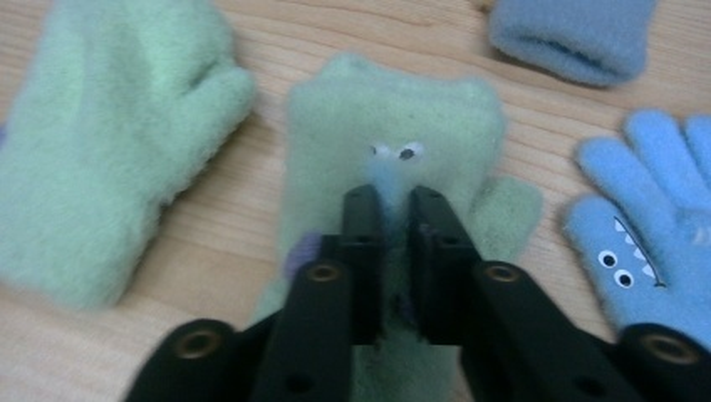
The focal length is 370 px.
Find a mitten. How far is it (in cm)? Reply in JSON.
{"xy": [579, 37], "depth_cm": 13.2}
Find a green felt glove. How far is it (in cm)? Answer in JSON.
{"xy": [131, 104], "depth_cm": 11.5}
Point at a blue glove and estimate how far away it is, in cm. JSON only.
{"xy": [641, 235], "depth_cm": 11.6}
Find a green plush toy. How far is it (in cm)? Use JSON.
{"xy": [393, 129], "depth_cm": 9.6}
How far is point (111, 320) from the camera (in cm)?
11.1
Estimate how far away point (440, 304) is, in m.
0.074
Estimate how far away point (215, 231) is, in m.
0.122
